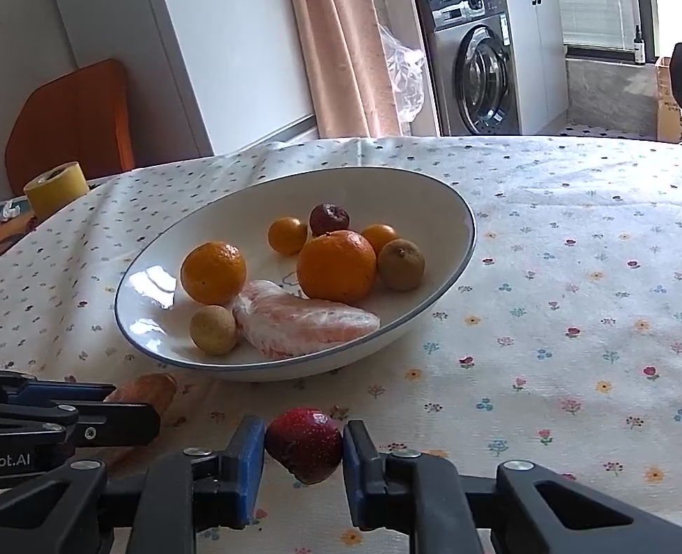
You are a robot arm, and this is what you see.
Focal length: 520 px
I'm trying to figure out how much farther back pixel (325, 75) is than pixel (342, 517). Any idea?
A) 34.8 centimetres B) 60.5 centimetres C) 105.1 centimetres
-> C
Estimate the real-world distance between pixel (240, 276) and pixel (342, 517).
A) 16.1 centimetres B) 49.9 centimetres C) 28.4 centimetres D) 9.2 centimetres
-> A
Pixel (240, 276): less than 14 centimetres from camera?
A) Yes B) No
-> B
How much distance separates the camera from pixel (553, 14)?
A) 218.8 centimetres B) 366.4 centimetres C) 613.4 centimetres
-> A
Depth to pixel (179, 476), please.
A) 12.9 centimetres B) 8.1 centimetres
-> B
